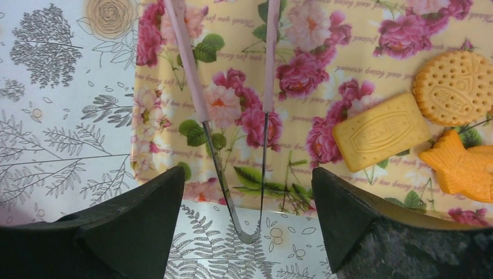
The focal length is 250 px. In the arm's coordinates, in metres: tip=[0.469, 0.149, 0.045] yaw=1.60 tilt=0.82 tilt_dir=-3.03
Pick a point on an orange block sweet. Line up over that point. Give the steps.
Orange block sweet: at (461, 165)
Spot straight below the gripper: (252, 164)
Error right in the picture: about 0.133 m
Error up in the picture: about 0.002 m
Picture right, in the arm's axes = (cos(yaw), sin(yaw)) = (cos(1.60), sin(1.60)) = (-0.029, 1.000)
Picture up, in the arm's axes = (-sin(yaw), cos(yaw)) = (-1.000, -0.029)
Move = error right * picture right + error up * picture up = 0.133 * (-0.029, 1.000) + 0.002 * (-1.000, -0.029) = (-0.006, 0.133) m
Target = tip + move = (0.469, 0.149) + (-0.006, 0.133) = (0.463, 0.282) m
Length of the move = sqrt((-0.006)^2 + 0.133^2) = 0.133 m
Already lined up (within 0.02 m)? 0.133 >= 0.02, so no
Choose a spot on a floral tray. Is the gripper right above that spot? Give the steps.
Floral tray: at (356, 46)
Spot straight below the gripper: (252, 164)
Error right in the picture: about 0.071 m
Error up in the picture: about 0.081 m
Picture right, in the arm's axes = (cos(yaw), sin(yaw)) = (cos(1.60), sin(1.60)) = (-0.029, 1.000)
Picture up, in the arm's axes = (-sin(yaw), cos(yaw)) = (-1.000, -0.029)
Move = error right * picture right + error up * picture up = 0.071 * (-0.029, 1.000) + 0.081 * (-1.000, -0.029) = (-0.083, 0.069) m
Target = tip + move = (0.469, 0.149) + (-0.083, 0.069) = (0.386, 0.218) m
Length of the move = sqrt((-0.083)^2 + 0.069^2) = 0.108 m
Lined up (within 0.02 m)? 0.108 >= 0.02, so no
